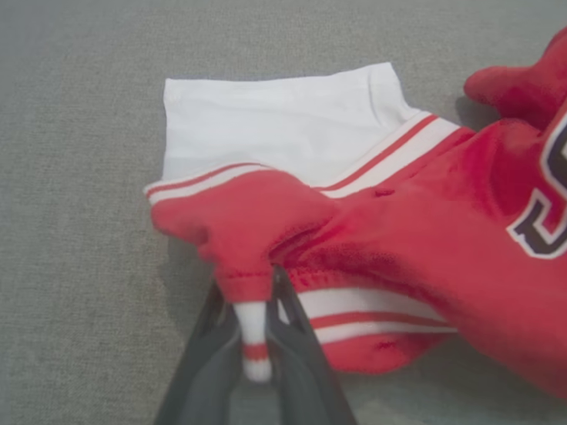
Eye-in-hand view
**I'm wondering how far the spot at (555, 218) is from the spot at (75, 2). In centimeters, please. Digits only.**
34.1

**Which is the closer of the two, the spot at (540, 108) or the spot at (555, 218)?**
spot at (555, 218)

**Which of the spot at (257, 110) and the spot at (331, 280) is the camera farther from?**
spot at (257, 110)

